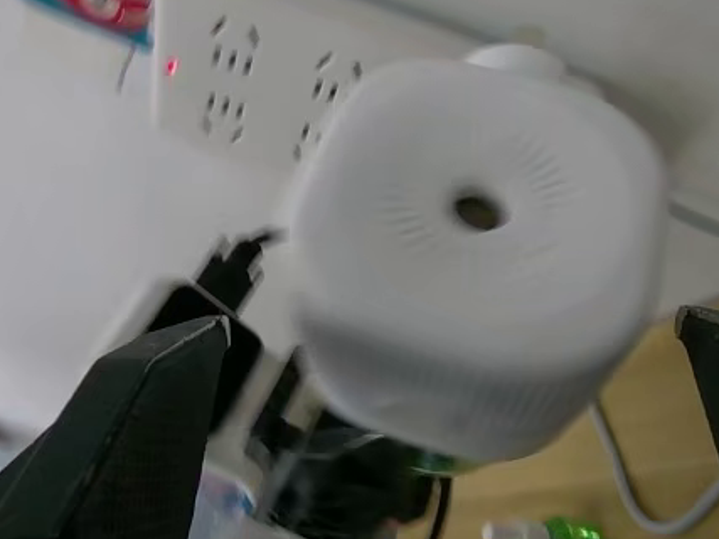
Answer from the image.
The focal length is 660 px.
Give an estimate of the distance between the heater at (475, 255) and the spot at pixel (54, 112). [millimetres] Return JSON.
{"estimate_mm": 301}
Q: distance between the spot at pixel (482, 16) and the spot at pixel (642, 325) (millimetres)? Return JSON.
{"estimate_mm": 186}
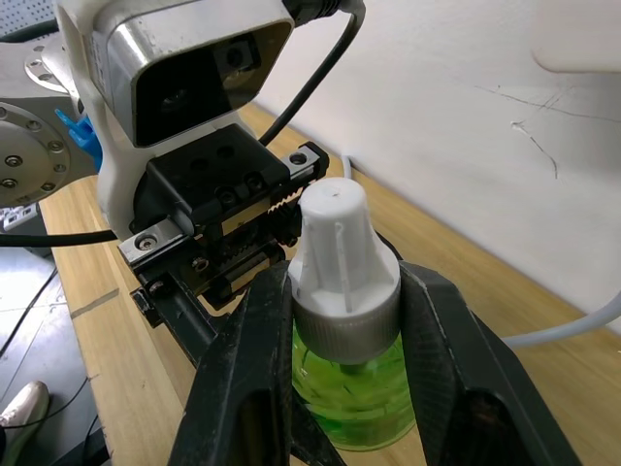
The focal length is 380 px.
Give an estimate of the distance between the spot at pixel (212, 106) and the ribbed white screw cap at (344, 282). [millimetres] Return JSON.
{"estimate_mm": 64}
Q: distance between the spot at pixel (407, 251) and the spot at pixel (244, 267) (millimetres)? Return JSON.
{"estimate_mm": 189}
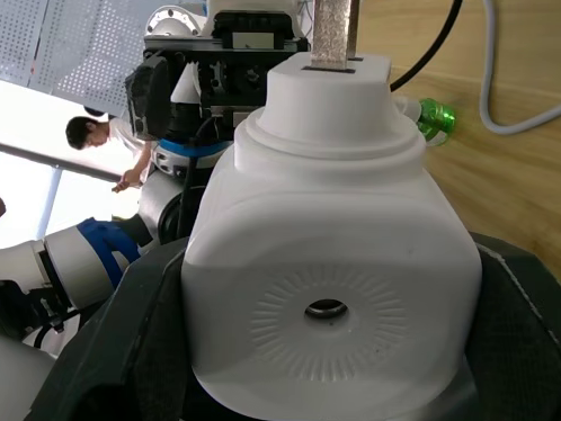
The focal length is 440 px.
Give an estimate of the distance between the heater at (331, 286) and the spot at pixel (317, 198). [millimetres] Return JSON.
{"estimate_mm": 18}
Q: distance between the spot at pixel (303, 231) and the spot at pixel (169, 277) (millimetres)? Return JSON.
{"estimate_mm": 25}
